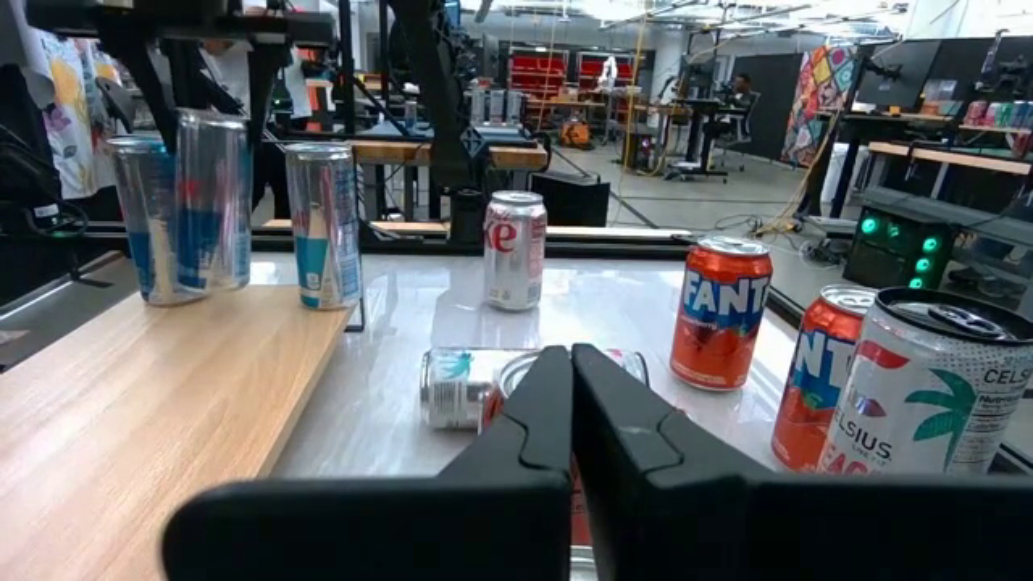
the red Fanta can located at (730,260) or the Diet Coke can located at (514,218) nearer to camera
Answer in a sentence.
The nearer to the camera, of the red Fanta can located at (730,260) and the Diet Coke can located at (514,218), is the red Fanta can.

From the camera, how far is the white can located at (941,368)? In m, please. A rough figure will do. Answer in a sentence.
The estimated depth of the white can located at (941,368) from the camera is 0.20 meters.

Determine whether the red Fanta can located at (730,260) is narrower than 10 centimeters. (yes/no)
yes

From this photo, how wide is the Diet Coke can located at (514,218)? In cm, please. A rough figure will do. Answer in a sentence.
The Diet Coke can located at (514,218) is approximately 6 centimeters in width.

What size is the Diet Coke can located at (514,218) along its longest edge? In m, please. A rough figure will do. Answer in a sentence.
Judging from the image, the Diet Coke can located at (514,218) is about 0.12 meters long.

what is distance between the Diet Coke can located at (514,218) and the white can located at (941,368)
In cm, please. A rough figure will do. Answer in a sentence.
In the real scene, the Diet Coke can located at (514,218) and the white can located at (941,368) are separated by 39 centimeters, point to point.

